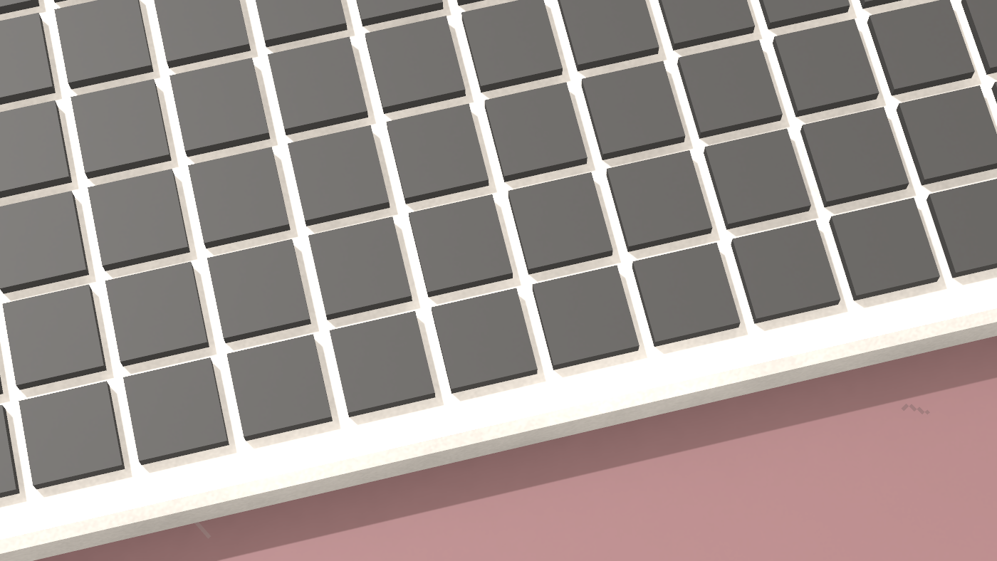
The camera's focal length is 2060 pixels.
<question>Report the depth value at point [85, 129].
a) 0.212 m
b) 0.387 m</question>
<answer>b</answer>
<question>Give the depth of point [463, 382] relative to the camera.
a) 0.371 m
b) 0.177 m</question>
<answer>a</answer>
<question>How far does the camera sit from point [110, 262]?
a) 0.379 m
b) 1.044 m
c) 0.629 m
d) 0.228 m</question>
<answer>a</answer>
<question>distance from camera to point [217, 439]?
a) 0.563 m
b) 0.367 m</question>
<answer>b</answer>
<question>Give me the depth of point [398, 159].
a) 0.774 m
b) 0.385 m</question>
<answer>b</answer>
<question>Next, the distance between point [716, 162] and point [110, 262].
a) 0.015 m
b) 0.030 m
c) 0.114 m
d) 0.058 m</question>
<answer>c</answer>
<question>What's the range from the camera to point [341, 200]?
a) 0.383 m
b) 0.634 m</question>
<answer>a</answer>
